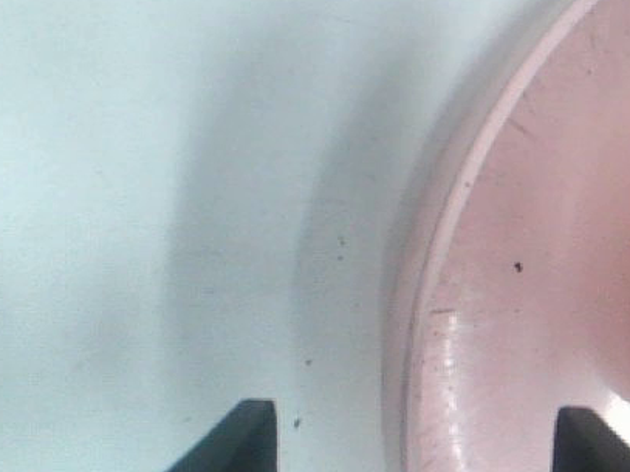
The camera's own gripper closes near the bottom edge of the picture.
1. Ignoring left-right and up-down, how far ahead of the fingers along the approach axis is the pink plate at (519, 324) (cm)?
roughly 5.5 cm
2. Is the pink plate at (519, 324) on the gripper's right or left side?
right
